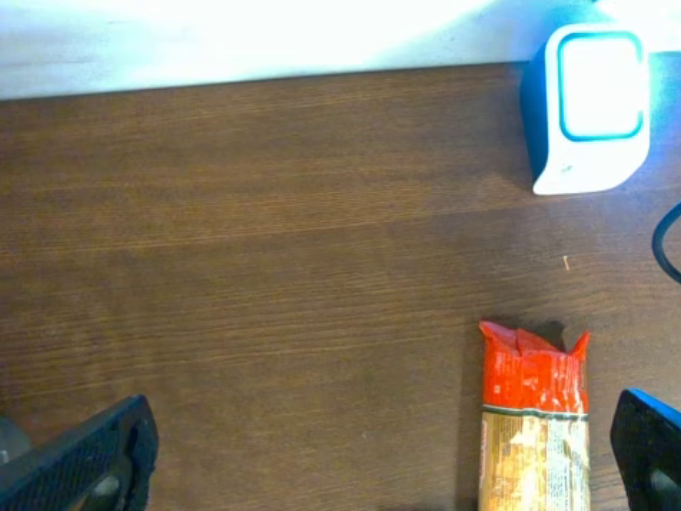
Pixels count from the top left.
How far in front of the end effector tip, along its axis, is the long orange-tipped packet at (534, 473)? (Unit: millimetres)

168

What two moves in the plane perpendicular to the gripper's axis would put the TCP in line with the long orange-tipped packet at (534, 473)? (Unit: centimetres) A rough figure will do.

11 right; 23 down

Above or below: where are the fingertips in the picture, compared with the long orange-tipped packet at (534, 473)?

above

